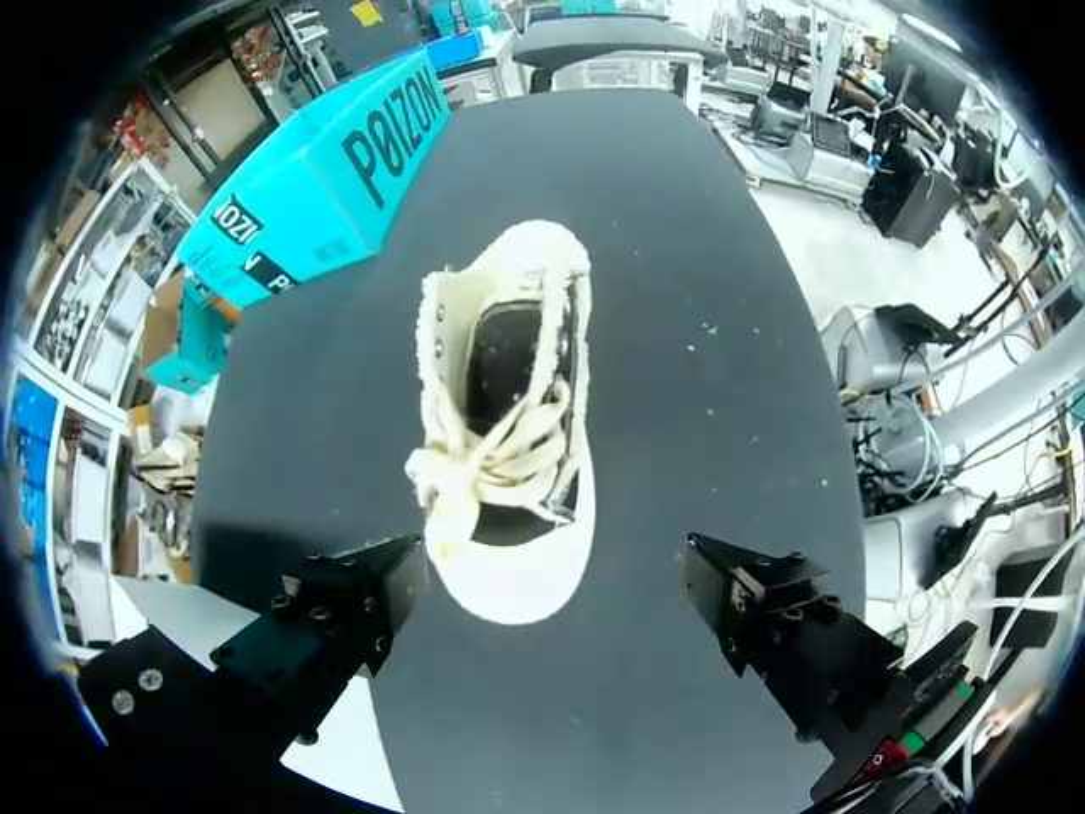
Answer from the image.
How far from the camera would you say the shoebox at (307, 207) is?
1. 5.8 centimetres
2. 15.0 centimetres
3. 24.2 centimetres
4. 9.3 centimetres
3.

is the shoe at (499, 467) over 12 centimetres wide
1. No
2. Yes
1.

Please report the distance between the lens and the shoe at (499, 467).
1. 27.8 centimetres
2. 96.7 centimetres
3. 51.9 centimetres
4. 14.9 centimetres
4.

